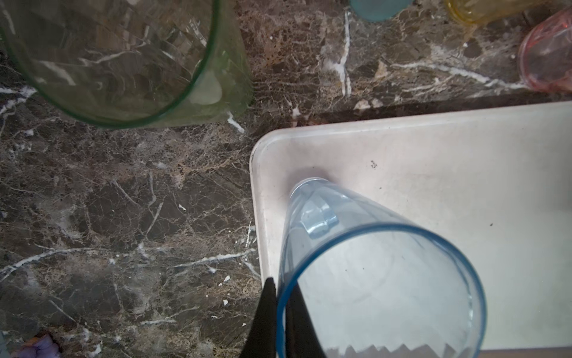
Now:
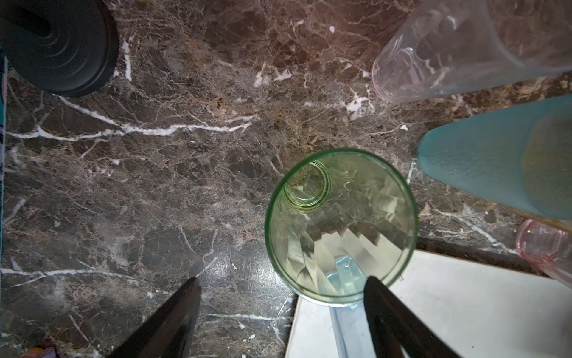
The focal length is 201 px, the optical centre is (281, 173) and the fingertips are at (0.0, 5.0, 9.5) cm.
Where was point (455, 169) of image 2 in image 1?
out of view
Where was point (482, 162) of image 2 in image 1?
out of view
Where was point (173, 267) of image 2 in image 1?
[123, 226]
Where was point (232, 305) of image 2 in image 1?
[195, 250]
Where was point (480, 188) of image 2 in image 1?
out of view
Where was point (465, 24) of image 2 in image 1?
out of view
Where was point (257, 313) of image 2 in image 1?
[224, 251]
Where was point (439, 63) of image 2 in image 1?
out of view
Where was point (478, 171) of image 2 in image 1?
out of view
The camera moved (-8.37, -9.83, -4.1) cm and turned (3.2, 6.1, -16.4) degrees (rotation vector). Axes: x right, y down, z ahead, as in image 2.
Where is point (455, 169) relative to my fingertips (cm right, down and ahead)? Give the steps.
Match in image 1: out of view, so can't triangulate
Depth: about 18.8 cm
Right of the camera = (x - centre x) * depth / focal length = (455 - 281) * 18.8 / 201 = 16.3 cm
Down from the camera = (y - centre y) * depth / focal length = (169 - 173) * 18.8 / 201 = -0.4 cm
Offset = (right, down, depth) - fingertips = (16.3, -0.4, 18.8) - (0.0, 5.0, 9.5) = (16.3, -5.4, 9.3) cm
Is that point where the fingertips would close? no
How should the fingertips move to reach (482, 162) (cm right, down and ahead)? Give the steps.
Match in image 1: out of view, so can't triangulate
Depth: about 15.6 cm
Right of the camera = (x - centre x) * depth / focal length = (482 - 281) * 15.6 / 201 = 15.6 cm
Down from the camera = (y - centre y) * depth / focal length = (162 - 173) * 15.6 / 201 = -0.9 cm
Offset = (right, down, depth) - fingertips = (15.6, -0.9, 15.6) - (0.0, 5.0, 9.5) = (15.6, -5.9, 6.1) cm
Is that point where the fingertips would close? no
